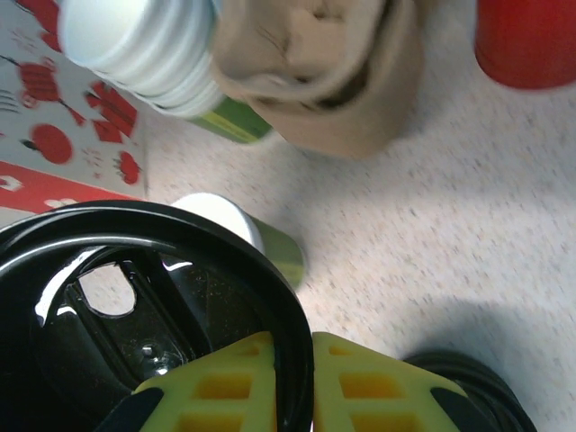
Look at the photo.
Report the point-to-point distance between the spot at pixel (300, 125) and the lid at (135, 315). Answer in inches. 6 in
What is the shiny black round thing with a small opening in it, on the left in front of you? It looks like a lid for a drink cup.
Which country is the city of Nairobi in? Nairobi is in Kenya.
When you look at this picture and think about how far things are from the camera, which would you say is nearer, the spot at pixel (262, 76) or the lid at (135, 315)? the lid at (135, 315)
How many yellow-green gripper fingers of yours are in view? Two
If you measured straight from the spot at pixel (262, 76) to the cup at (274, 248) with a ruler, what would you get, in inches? 4 in
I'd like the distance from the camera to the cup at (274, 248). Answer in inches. 9 in
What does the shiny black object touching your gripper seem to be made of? It seems to be made of plastic.
